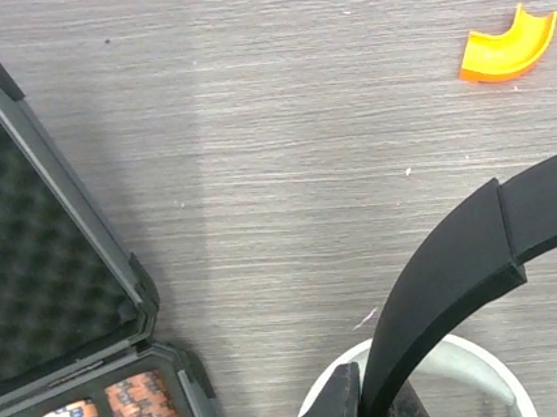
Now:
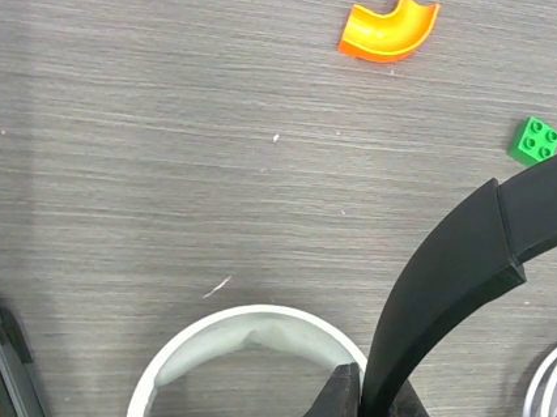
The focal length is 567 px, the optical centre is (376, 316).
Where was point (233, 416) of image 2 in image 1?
out of view
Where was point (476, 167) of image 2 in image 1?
out of view
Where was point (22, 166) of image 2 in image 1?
[198, 231]
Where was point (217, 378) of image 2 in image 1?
hidden
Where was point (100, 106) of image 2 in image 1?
[254, 170]
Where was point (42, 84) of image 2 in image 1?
[209, 159]
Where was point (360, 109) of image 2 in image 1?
[487, 130]
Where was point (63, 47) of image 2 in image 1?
[222, 126]
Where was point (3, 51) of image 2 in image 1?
[178, 139]
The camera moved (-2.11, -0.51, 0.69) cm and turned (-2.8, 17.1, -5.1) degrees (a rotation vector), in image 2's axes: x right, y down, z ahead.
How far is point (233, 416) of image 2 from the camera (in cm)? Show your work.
In image 1: out of view, so can't triangulate
Depth ≈ 42.1 cm
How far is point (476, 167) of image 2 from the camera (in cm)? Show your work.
In image 1: out of view, so can't triangulate
Depth ≈ 47.9 cm
